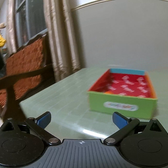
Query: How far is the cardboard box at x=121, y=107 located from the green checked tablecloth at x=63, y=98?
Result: 8.4 inches
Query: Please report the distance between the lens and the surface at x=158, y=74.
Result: 18.5 inches
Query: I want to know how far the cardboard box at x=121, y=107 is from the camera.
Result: 8.3 inches
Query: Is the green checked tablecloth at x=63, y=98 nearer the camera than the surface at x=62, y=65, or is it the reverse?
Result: the green checked tablecloth at x=63, y=98
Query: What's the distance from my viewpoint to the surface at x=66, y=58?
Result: 30.0 inches
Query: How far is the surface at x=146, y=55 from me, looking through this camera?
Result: 21.2 inches
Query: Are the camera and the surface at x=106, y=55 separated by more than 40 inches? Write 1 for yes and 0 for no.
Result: 0
